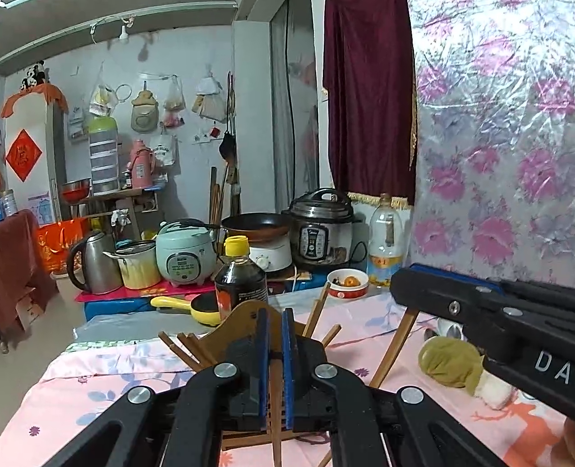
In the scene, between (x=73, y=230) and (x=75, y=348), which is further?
(x=73, y=230)

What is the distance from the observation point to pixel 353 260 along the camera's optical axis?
106.5cm

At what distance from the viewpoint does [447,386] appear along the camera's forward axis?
361 millimetres

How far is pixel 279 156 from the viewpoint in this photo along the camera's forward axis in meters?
2.31

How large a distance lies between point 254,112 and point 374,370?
7.101ft

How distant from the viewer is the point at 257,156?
2262 mm

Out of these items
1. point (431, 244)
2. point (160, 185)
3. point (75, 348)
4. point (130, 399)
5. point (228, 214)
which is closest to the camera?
point (130, 399)

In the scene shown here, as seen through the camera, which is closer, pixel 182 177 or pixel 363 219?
pixel 363 219

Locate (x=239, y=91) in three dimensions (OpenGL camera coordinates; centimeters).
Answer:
(-38.7, 118.6, -206.7)

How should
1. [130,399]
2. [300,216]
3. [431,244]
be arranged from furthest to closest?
1. [300,216]
2. [431,244]
3. [130,399]

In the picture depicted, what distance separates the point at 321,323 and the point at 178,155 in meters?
2.11

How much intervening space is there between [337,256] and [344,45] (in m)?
0.89

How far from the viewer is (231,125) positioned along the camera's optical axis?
7.388ft

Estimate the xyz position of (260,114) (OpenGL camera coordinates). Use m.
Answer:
(-0.214, 1.001, -2.169)

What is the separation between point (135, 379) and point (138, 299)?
0.46 m

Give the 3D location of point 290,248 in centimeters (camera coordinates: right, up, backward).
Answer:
(1.0, -5.6, -103.7)

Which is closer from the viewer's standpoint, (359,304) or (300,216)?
(359,304)

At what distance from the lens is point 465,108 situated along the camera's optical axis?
1.689ft

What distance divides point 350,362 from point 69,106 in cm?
282.3

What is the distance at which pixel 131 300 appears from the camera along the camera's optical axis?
0.81 meters

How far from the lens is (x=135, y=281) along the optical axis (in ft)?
2.89

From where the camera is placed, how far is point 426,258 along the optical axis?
2.428 ft

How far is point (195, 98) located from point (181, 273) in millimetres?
1869
